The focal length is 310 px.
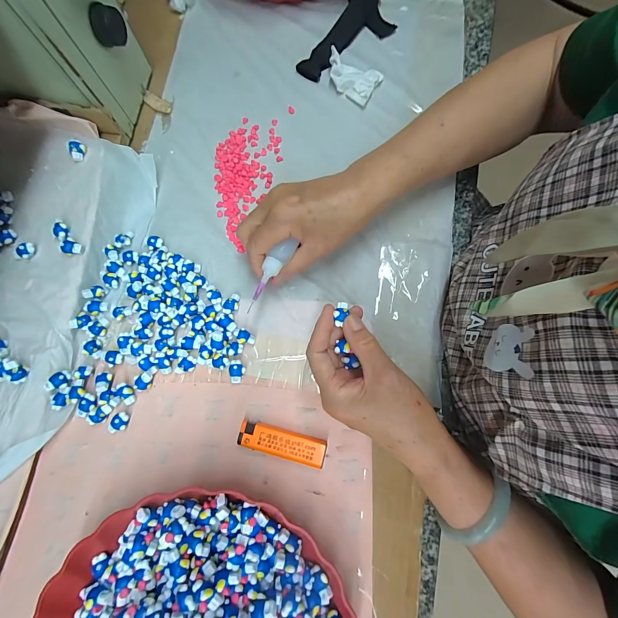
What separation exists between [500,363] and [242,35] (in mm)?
490

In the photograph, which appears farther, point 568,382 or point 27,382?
point 27,382

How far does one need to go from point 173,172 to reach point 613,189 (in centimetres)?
39.0

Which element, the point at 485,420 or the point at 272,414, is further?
the point at 272,414

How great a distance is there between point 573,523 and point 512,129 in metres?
0.316

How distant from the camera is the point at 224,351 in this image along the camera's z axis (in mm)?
301

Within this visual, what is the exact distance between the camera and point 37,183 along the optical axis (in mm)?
329

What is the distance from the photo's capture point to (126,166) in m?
0.332

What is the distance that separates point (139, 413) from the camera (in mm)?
298

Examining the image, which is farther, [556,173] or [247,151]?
[247,151]

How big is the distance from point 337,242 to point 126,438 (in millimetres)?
275

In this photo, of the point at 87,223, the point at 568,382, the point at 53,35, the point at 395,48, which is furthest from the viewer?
the point at 395,48

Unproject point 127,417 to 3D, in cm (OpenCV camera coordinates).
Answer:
(-17.3, 10.3, 29.1)

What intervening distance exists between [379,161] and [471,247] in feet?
0.413

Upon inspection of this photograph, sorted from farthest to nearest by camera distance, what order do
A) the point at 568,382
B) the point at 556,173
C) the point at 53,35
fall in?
the point at 53,35
the point at 556,173
the point at 568,382

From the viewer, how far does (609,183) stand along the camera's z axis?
0.183 m

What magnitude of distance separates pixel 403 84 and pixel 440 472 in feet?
1.378

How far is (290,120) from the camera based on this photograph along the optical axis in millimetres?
363

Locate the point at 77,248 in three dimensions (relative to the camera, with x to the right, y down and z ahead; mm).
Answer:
(-234, -62, 310)

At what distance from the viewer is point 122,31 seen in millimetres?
297

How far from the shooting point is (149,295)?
31.2cm

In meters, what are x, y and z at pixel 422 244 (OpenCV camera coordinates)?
(0.120, -0.069, 0.325)

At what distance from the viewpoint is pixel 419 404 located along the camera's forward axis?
0.221m
